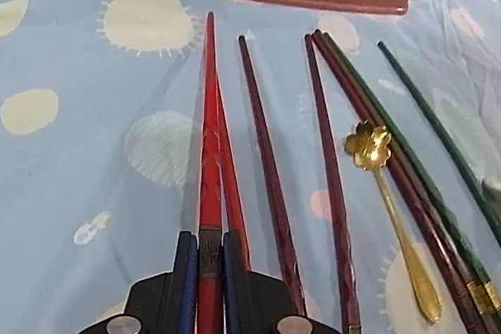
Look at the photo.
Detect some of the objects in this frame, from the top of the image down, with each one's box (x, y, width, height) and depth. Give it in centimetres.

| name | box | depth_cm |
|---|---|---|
| dark red chopstick | [238, 36, 68, 280] | 19.7 |
| gold flower spoon | [345, 122, 97, 202] | 23.8 |

